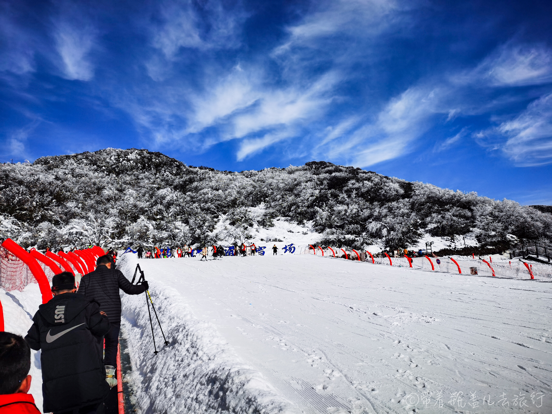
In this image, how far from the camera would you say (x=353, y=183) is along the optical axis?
50625 millimetres

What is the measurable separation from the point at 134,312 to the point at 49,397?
669cm

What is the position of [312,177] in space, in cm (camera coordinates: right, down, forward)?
(814, -647, 5700)

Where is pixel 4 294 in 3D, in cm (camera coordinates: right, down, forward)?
(-525, 170, 499)

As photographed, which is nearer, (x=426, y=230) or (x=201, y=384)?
(x=201, y=384)

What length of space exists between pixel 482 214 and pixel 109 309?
43652 mm

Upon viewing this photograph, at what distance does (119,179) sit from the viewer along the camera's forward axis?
178 ft

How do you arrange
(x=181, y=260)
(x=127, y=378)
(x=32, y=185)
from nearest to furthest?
(x=127, y=378) → (x=181, y=260) → (x=32, y=185)

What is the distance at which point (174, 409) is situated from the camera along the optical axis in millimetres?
3660

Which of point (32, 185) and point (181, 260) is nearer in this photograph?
point (181, 260)

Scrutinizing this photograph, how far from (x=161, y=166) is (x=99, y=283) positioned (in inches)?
2568

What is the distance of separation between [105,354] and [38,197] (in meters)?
50.0

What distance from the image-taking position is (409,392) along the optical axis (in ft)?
11.9

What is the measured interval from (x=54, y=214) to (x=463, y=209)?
61.6 meters

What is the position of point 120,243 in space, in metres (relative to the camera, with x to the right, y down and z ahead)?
(-22.20, 5.28, 36.84)

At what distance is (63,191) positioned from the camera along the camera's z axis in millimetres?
44062

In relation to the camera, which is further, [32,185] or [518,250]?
[32,185]

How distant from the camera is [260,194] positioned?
54156 mm

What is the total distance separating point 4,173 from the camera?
41219mm

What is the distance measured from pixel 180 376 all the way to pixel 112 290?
71.2 inches

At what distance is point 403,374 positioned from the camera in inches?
160

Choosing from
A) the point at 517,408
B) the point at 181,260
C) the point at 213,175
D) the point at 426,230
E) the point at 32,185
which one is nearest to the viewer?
the point at 517,408

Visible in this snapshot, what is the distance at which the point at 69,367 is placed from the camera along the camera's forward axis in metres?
2.45
